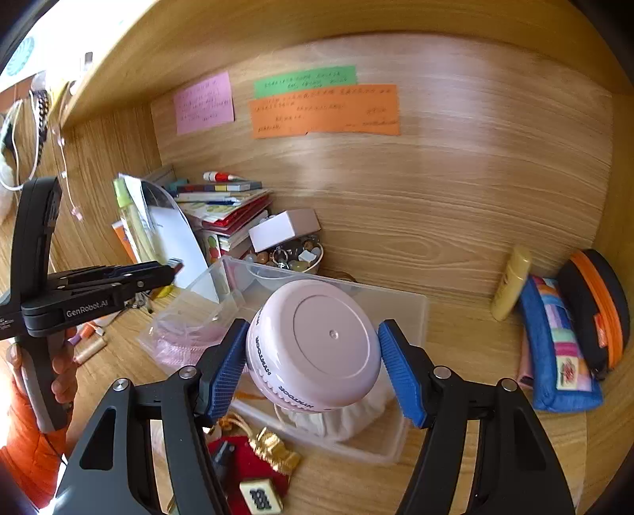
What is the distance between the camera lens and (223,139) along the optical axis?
34.3cm

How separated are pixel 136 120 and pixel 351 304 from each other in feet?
1.732

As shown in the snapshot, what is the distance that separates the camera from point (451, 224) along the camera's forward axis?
0.905 feet

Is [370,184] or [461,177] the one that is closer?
[461,177]

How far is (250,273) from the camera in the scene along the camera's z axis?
315mm

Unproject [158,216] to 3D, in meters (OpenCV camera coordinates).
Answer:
(-0.236, -0.073, 0.316)

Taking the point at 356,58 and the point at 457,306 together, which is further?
the point at 457,306

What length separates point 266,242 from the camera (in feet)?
1.046

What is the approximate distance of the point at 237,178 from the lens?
354 millimetres

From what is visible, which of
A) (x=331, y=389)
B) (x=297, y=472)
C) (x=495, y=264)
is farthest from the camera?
(x=495, y=264)

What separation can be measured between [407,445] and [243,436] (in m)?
0.145

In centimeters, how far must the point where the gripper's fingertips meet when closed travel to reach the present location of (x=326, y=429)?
9.0

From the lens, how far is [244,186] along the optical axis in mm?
330

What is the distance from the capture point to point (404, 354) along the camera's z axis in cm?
8.4

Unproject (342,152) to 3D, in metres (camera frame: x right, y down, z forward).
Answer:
(0.036, -0.142, 0.289)

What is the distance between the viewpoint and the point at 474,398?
0.061m

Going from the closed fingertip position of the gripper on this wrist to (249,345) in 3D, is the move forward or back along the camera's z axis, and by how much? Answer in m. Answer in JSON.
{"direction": "back", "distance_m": 0.034}

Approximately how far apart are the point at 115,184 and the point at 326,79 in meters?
0.330

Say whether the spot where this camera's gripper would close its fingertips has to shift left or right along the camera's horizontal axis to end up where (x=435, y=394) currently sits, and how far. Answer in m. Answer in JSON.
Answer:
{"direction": "right", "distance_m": 0.039}

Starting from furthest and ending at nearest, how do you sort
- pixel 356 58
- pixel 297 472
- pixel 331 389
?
1. pixel 356 58
2. pixel 297 472
3. pixel 331 389

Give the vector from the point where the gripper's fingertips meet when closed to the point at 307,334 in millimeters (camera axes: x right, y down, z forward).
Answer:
(-3, -9, -36)

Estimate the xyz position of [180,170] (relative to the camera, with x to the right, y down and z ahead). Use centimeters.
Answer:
(-26.8, -18.8, 41.6)

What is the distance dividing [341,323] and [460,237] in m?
0.257

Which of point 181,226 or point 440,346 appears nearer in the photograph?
point 440,346

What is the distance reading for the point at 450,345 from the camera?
24.7 centimetres

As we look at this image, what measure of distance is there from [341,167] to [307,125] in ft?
0.238

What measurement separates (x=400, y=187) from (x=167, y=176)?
425mm
